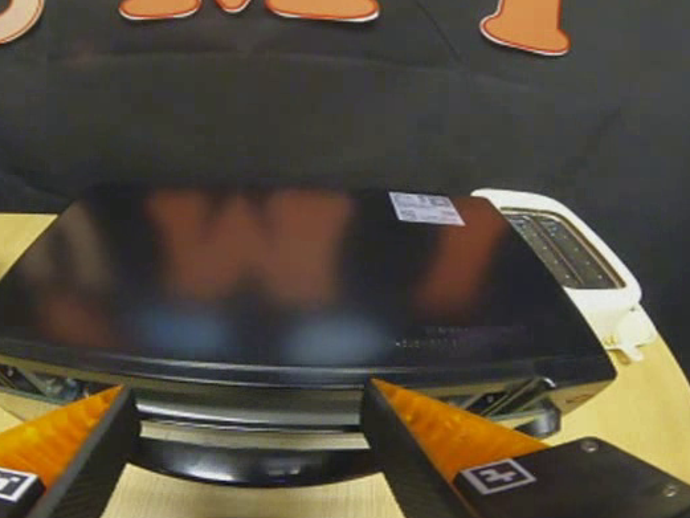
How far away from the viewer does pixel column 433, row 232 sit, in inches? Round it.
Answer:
In this image, the depth of pixel column 433, row 232 is roughly 13 inches.
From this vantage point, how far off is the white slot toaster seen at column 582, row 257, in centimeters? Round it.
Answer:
The z-distance from the camera to the white slot toaster seen at column 582, row 257 is 40 centimeters.
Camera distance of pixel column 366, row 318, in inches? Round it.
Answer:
From the viewpoint of this photo, pixel column 366, row 318 is 9 inches away.
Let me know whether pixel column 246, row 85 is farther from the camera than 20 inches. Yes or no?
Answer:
yes
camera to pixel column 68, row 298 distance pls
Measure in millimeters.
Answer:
The camera is separated from pixel column 68, row 298 by 200 millimeters.
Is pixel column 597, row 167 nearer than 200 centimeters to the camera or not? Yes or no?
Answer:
yes
